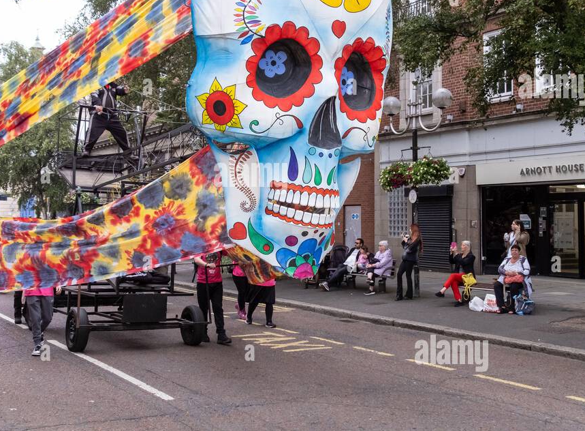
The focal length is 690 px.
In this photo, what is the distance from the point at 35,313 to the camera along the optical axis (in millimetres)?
9059

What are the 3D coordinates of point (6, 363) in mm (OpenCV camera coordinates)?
(-3557, 1843, 8453)

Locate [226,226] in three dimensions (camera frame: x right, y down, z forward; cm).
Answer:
(-62, 11, 650)

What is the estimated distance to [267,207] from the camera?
20.2 feet

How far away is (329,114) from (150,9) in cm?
212

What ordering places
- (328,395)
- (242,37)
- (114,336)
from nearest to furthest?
(242,37) → (328,395) → (114,336)

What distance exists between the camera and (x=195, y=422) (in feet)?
20.1

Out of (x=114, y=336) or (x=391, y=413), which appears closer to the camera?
(x=391, y=413)

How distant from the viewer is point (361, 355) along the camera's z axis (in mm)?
9944

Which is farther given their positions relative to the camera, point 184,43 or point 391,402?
point 184,43

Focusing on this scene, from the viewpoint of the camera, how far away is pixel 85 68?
23.5 ft

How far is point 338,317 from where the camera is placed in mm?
14310

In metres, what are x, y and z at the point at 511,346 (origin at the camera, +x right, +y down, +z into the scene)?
(3.40, 2.04, 11.04)

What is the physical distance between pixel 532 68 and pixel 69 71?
793cm

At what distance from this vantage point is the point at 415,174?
16.2 metres

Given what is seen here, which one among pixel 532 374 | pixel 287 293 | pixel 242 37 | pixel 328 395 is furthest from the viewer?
pixel 287 293

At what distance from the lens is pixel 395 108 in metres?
16.8

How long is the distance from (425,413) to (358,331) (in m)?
5.68

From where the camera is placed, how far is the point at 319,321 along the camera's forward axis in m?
13.6

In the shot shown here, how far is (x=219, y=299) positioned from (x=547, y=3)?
22.6 ft

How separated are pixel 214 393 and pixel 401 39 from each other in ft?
27.4

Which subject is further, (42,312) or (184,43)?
(184,43)

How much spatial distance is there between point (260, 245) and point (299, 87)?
1489mm
